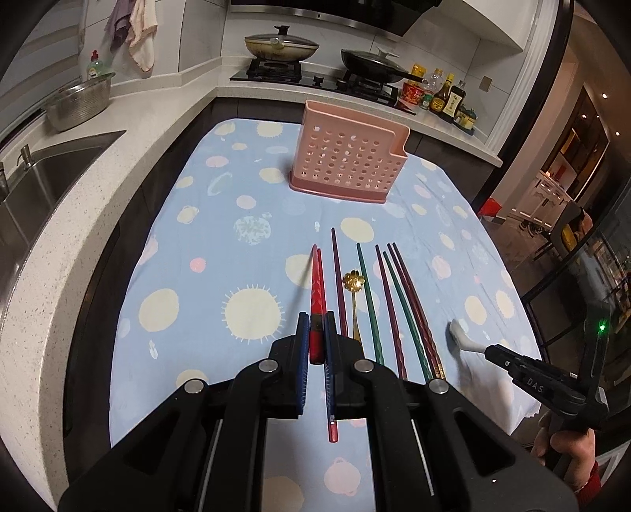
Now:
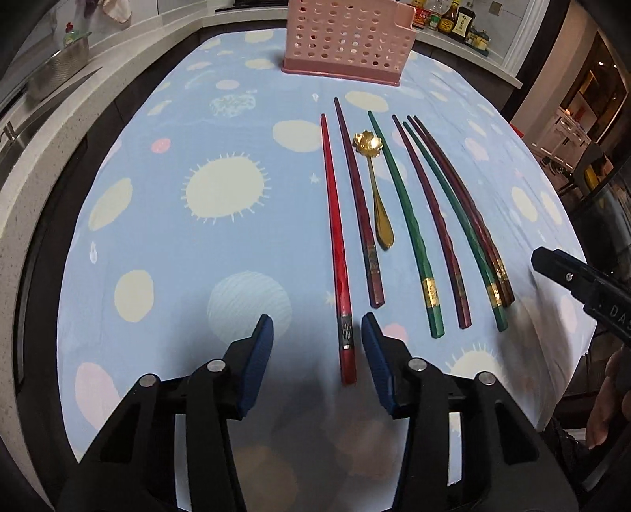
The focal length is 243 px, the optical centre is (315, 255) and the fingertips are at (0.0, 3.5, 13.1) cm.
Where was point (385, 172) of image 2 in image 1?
[363, 305]
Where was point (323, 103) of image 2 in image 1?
[323, 233]
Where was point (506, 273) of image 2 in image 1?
[444, 373]
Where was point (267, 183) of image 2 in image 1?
[283, 315]
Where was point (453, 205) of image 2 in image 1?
[410, 327]
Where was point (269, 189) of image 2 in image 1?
[284, 320]
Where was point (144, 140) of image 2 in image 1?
[181, 253]
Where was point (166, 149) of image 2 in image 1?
[202, 270]
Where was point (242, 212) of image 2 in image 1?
[267, 337]
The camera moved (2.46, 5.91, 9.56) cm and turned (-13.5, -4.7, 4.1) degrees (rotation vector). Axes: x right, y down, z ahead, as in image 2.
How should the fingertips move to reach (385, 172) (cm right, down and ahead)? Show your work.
Match in image 1: (363, 305)
Lens distortion: too large to triangulate
Depth by eye ≈ 19.5 cm
Right of the camera ≈ 6.0 cm
Down from the camera ≈ -7.2 cm
From the fingertips = (right, down, depth) − fingertips = (6.0, -7.2, 19.5) − (0.0, 3.5, 13.1) = (6.0, -10.7, 6.4) cm
Is that point where the fingertips would close? no
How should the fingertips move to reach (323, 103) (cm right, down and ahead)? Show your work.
Match in image 1: (323, 233)
Lens distortion: too large to triangulate
Depth by eye ≈ 23.5 cm
Right of the camera ≈ 0.9 cm
Down from the camera ≈ -17.1 cm
From the fingertips = (right, down, depth) − fingertips = (0.9, -17.1, 23.5) − (0.0, 3.5, 13.1) = (0.9, -20.6, 10.4) cm
Is that point where the fingertips would close? no
